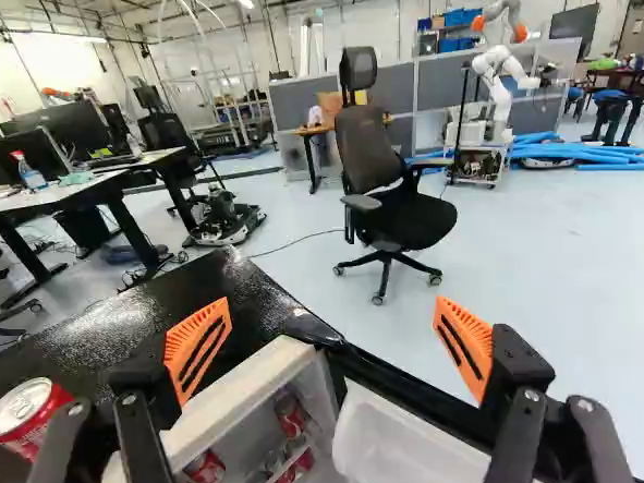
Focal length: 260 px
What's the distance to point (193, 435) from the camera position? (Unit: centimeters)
Roughly 27.6 cm.

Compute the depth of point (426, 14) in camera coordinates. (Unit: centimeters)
Estimated at 611.7 cm.

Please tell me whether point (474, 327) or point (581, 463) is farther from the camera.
I think point (474, 327).

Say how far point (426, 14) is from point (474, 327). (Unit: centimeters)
Around 844.9 cm.

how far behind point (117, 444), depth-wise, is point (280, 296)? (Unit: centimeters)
Roughly 34.6 cm.

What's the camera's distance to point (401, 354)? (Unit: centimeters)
The depth is 117.7 cm.

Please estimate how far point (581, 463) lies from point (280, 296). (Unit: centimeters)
About 40.6 cm apart.

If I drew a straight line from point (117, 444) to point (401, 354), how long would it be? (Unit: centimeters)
Approximately 124.6 cm.

